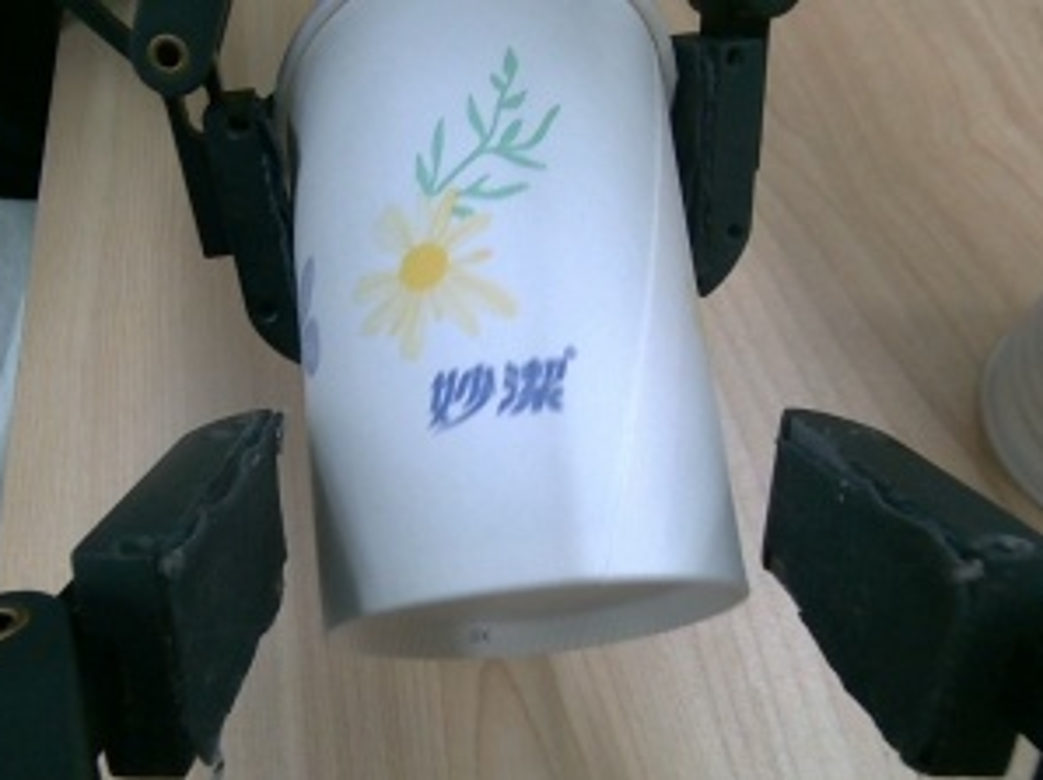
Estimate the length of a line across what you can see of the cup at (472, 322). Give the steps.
Actual size: about 5.0 cm
Endpoints: (302, 338), (696, 303)
Apparent size = sqrt((696 - 302)^2 + (338 - 303)^2) = 396 px
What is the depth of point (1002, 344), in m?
0.193
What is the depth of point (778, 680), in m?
0.166
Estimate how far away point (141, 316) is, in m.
0.239
